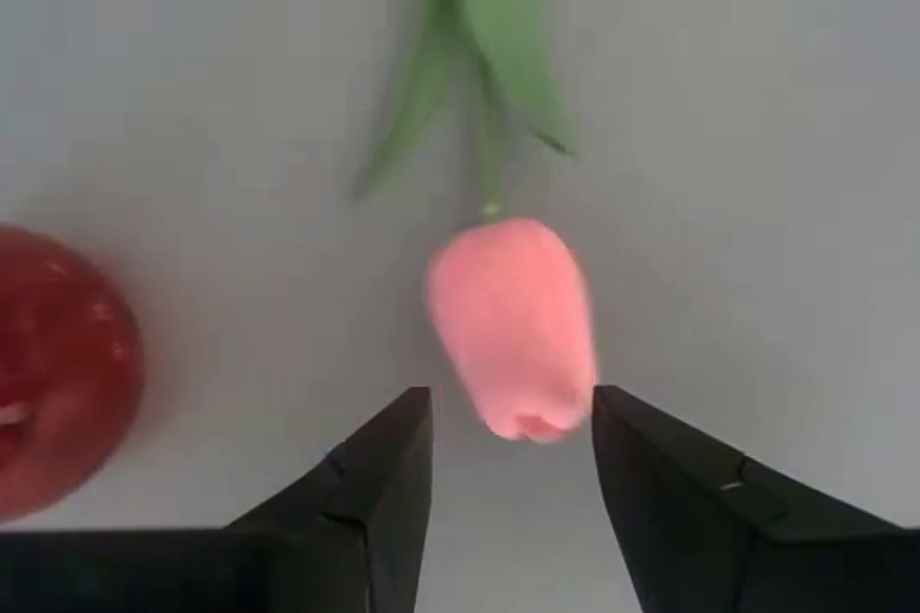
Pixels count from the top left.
Measured only along the gripper's pointing direction, how far away from the fingertips is the pink tulip at (511, 328) in centimeters? Digits only. 0.8
Per the end effector's camera, does it need to go up or down to point at the pink tulip at (511, 328)? up
